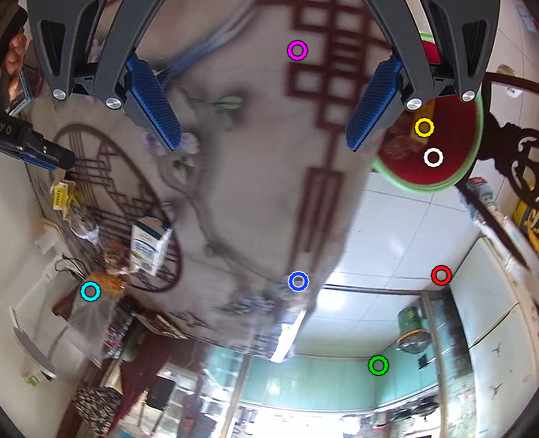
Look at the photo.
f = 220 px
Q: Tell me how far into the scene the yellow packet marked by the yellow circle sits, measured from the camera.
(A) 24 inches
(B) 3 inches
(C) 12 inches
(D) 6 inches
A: (C)
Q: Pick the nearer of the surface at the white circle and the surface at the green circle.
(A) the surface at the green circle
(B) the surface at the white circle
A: (B)
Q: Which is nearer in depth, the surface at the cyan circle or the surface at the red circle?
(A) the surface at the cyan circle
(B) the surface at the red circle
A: (A)
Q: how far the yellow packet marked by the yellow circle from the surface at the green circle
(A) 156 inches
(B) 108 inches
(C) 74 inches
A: (B)
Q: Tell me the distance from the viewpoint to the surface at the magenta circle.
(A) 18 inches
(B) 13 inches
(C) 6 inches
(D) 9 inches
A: (C)
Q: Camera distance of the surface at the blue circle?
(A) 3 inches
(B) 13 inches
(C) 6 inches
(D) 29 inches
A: (B)
